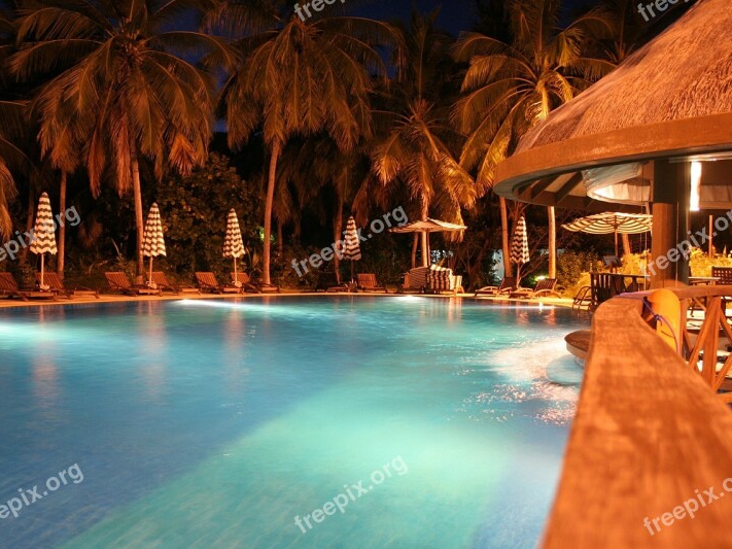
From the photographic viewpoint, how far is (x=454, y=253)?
33223 millimetres

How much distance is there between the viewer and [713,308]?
564 centimetres

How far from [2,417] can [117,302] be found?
15.0 metres

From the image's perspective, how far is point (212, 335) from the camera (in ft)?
47.4

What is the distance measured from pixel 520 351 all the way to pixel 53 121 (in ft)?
56.1

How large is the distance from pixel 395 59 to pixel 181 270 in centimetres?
1275

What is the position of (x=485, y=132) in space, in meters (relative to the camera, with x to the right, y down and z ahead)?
(4.58, -5.45, 26.17)

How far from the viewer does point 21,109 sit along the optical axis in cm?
2334

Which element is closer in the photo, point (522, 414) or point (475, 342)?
point (522, 414)

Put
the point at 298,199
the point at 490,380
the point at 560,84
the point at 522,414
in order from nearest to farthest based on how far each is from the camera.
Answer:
the point at 522,414, the point at 490,380, the point at 560,84, the point at 298,199

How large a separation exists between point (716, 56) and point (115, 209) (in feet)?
84.0

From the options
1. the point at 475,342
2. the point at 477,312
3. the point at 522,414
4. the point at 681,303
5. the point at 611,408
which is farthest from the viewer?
the point at 477,312

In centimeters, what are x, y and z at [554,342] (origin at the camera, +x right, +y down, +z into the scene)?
(378, 136, 1366)

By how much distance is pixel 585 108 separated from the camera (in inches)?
329

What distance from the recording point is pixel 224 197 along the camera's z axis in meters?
29.2

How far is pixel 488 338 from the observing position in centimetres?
1443

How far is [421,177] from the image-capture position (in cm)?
2813

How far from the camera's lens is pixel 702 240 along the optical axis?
999 inches

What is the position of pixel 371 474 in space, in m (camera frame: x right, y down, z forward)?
(0.05, 1.74, 5.98)

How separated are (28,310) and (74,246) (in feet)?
36.0

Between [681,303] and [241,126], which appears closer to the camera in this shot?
[681,303]

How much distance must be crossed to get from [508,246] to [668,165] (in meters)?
23.1

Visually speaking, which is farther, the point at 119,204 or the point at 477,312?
the point at 119,204
